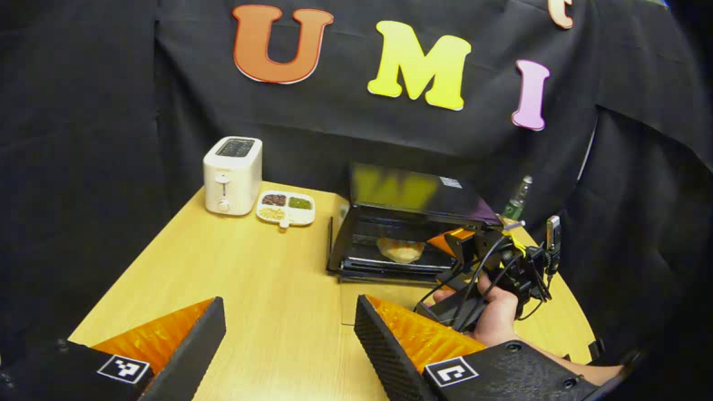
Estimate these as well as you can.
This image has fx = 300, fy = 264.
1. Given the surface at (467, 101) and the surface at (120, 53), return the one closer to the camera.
surface at (120, 53)
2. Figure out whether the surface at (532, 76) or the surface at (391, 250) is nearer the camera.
surface at (391, 250)
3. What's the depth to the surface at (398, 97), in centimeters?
87.7
